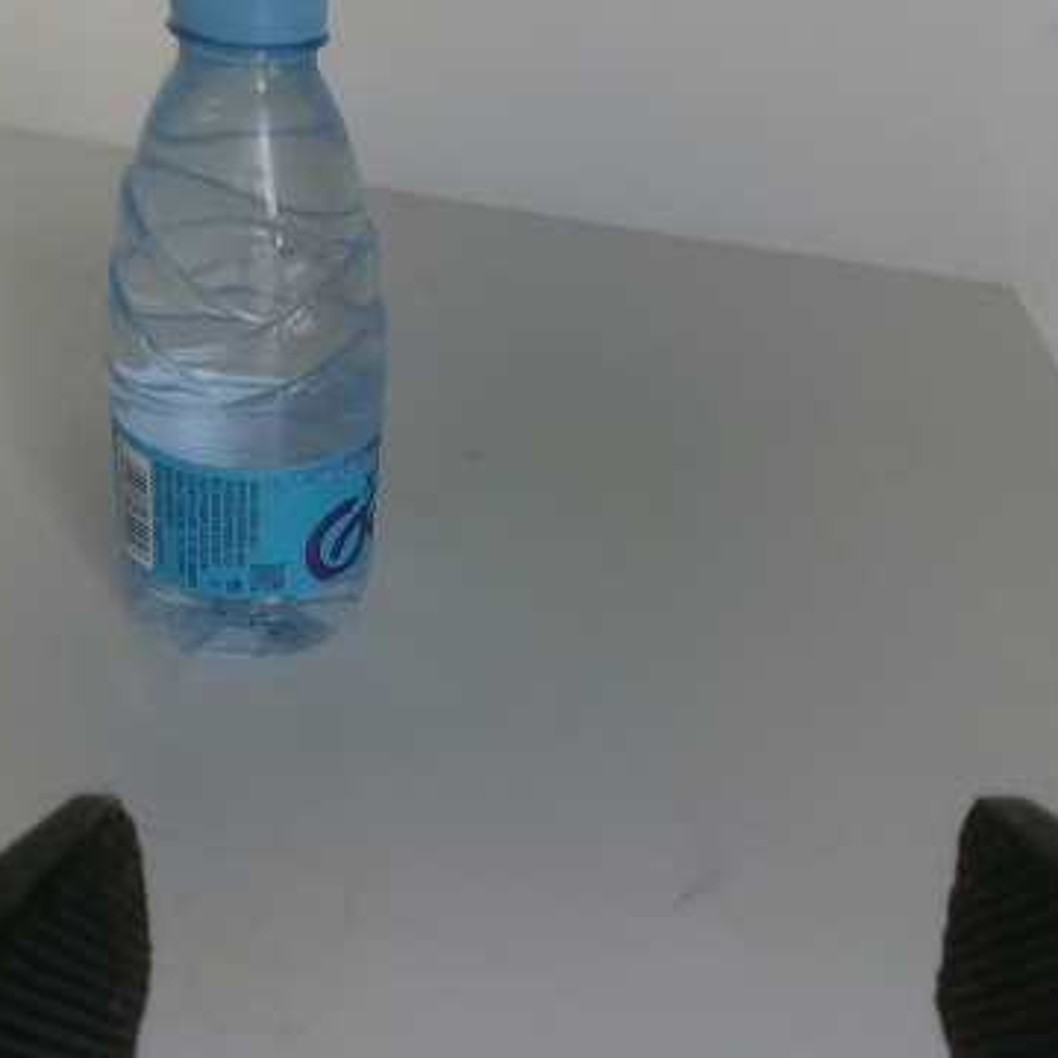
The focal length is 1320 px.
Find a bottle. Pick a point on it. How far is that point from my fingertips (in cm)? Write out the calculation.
Where the fingertips would meet: at (547, 894), depth ≈ 11.9 cm
Bottle: at (245, 342), depth ≈ 29.5 cm
Forward = object depth - fingertip depth = 29.5 - 11.9 = 17.6 cm
Right of the fingertips ≈ -5.6 cm
Down from the fingertips ≈ -7.5 cm
Total distance = sqrt(forward^2 + right^2 + down^2) = sqrt(17.6^2 + (-5.6)^2 + (-7.5)^2) = 19.9 cm
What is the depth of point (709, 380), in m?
0.52
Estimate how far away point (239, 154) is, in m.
0.28
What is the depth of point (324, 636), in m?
0.35
